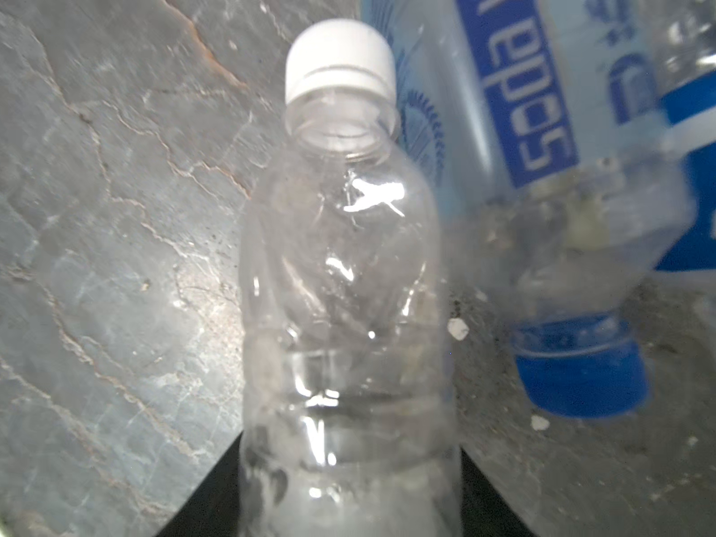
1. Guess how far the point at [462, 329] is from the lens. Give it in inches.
roughly 5.0 inches
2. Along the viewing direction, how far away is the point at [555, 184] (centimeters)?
roughly 7.1 centimeters
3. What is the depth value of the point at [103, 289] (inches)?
roughly 4.8 inches
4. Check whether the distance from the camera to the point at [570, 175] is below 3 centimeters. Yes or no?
no
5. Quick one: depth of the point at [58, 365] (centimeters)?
roughly 12.2 centimeters
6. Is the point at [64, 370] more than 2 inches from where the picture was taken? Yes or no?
yes
